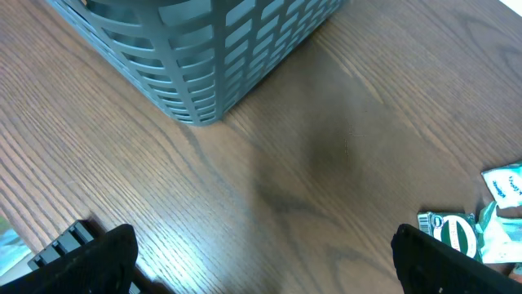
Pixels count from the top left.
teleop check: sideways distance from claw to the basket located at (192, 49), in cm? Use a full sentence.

For the fingers to line up with the basket located at (192, 49), the hand should shift 4.4 cm left.

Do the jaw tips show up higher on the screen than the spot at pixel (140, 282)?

Yes.

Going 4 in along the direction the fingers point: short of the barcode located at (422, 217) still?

yes

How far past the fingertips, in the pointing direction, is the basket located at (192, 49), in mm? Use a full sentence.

Counting only the direction the gripper points, the basket located at (192, 49) is ahead of the jaw tips by 108 mm.

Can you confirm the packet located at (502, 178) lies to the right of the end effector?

yes

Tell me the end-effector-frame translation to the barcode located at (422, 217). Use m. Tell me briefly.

You'd move 0.211 m right, 0.162 m down and 0.200 m forward.

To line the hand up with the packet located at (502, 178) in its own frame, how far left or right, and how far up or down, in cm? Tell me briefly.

Shift 33.8 cm right and 12.9 cm down.

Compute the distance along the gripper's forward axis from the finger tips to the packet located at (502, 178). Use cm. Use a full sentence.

Ignoring sideways offset, the packet located at (502, 178) is ahead of the fingertips along the gripper's axis by 24.3 cm.

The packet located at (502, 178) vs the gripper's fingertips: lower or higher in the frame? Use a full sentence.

In the frame, the packet located at (502, 178) appears higher than the gripper's fingertips.

